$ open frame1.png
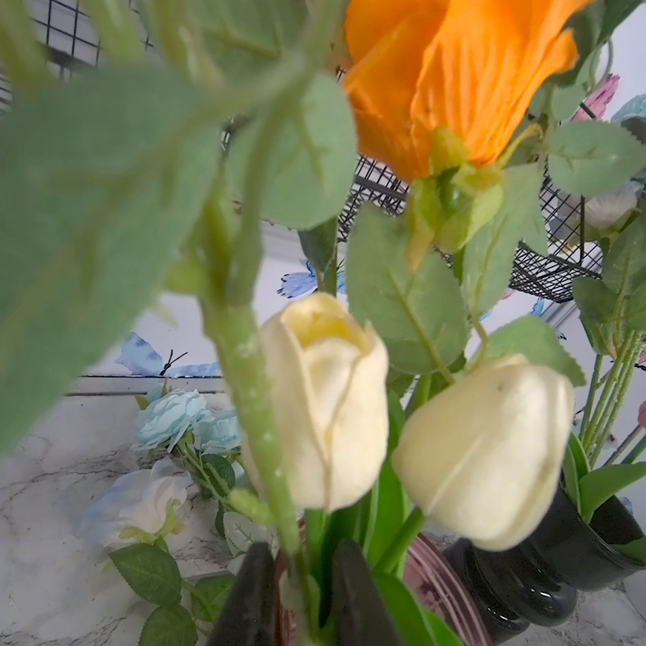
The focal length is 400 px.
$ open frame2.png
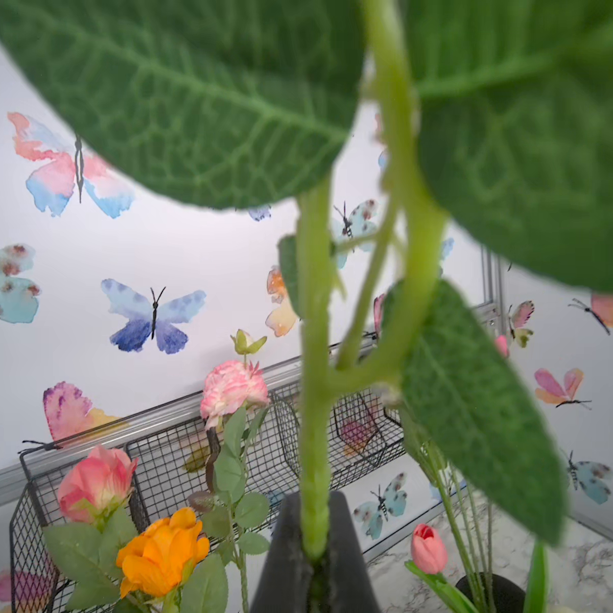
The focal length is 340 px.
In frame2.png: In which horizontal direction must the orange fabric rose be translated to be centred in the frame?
Right
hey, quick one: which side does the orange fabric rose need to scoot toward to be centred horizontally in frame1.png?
Left
